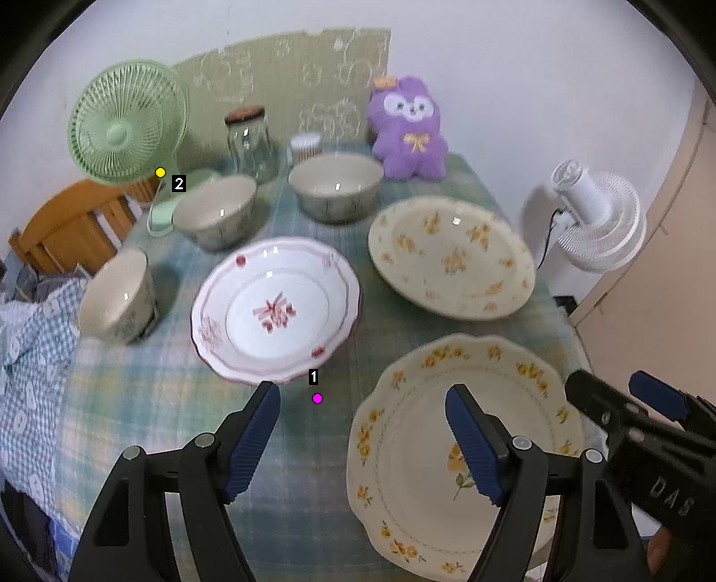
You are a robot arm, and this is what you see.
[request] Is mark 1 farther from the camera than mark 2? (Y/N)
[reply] N.
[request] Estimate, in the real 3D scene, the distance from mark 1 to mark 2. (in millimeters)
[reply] 494
